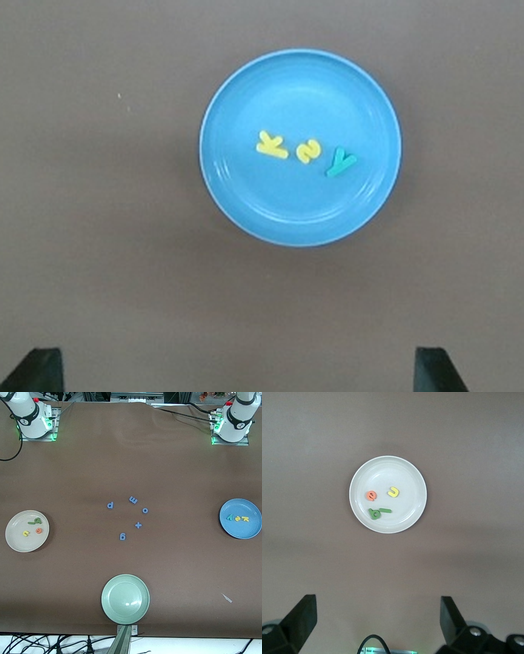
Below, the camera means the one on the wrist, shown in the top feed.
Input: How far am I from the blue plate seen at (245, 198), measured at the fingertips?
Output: It's 447 millimetres.
